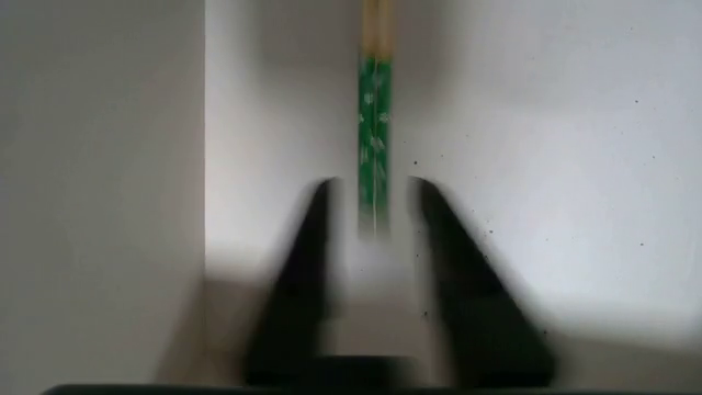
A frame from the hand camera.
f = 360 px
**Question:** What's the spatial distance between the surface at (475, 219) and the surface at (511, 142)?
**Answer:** 4.8 cm

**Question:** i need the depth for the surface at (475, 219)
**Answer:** 20.7 cm

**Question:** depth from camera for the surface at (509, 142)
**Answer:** 19.6 cm

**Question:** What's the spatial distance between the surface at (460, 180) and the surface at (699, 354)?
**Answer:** 18.8 cm

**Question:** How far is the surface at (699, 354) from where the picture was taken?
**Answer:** 21.9 cm

